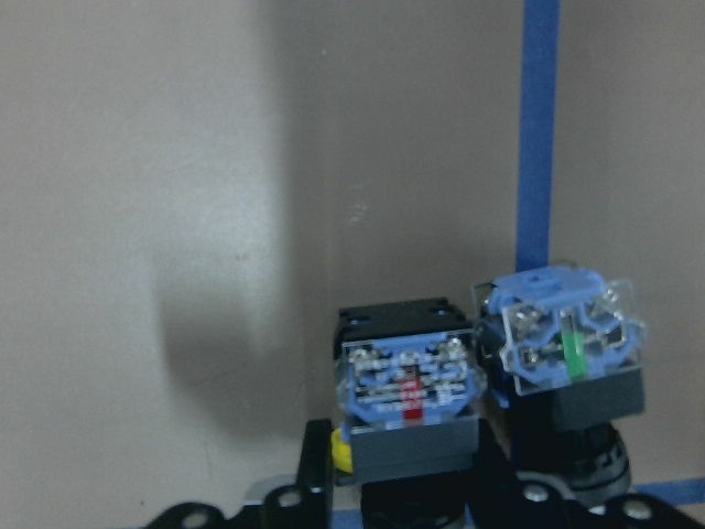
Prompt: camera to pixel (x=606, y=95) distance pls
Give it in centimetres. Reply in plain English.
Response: Seen from the camera, pixel (x=606, y=95) lies at a depth of 14.4 cm.

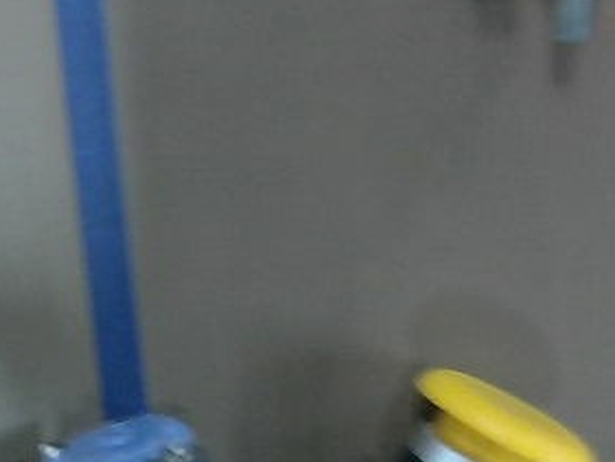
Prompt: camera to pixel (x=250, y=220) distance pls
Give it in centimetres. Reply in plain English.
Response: Seen from the camera, pixel (x=250, y=220) lies at a depth of 22.2 cm.

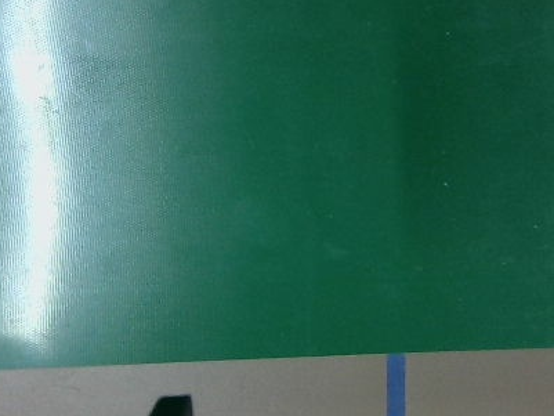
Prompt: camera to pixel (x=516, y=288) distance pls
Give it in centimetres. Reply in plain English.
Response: Seen from the camera, pixel (x=516, y=288) lies at a depth of 25.5 cm.

